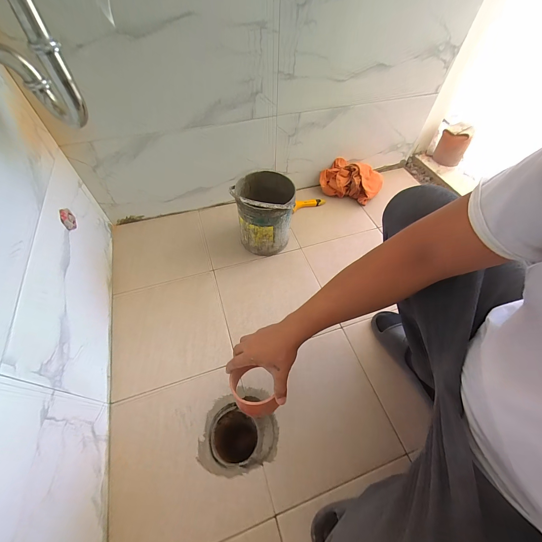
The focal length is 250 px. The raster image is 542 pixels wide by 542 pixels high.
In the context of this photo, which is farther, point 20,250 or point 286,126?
point 286,126

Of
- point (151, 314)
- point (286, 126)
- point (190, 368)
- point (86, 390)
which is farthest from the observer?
point (286, 126)

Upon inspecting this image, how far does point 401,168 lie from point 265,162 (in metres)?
0.65

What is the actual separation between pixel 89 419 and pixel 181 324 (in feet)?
0.87

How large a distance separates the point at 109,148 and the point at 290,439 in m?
0.87

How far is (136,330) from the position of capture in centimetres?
67.2

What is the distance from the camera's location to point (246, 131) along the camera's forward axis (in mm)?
781

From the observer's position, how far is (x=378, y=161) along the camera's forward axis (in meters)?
1.06

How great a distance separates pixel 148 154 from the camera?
734 mm

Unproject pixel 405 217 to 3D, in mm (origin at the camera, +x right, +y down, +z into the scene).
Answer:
(242, -97, 452)

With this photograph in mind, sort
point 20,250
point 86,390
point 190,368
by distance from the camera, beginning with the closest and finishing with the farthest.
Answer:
point 20,250 → point 86,390 → point 190,368

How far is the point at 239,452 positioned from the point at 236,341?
336 mm

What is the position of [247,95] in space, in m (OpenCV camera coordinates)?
(-0.065, -0.487, 0.701)

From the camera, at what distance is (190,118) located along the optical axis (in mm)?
682

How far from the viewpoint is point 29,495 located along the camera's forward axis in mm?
337

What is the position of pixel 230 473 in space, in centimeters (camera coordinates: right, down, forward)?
(-8.3, 41.4, 51.5)

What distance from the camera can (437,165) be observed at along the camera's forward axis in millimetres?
1070

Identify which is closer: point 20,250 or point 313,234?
point 20,250

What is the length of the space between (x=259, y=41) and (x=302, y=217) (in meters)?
0.49

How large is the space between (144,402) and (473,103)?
5.936 feet

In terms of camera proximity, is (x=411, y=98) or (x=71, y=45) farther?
(x=411, y=98)

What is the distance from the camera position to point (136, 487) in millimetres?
517

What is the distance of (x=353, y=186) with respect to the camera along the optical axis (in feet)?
3.12
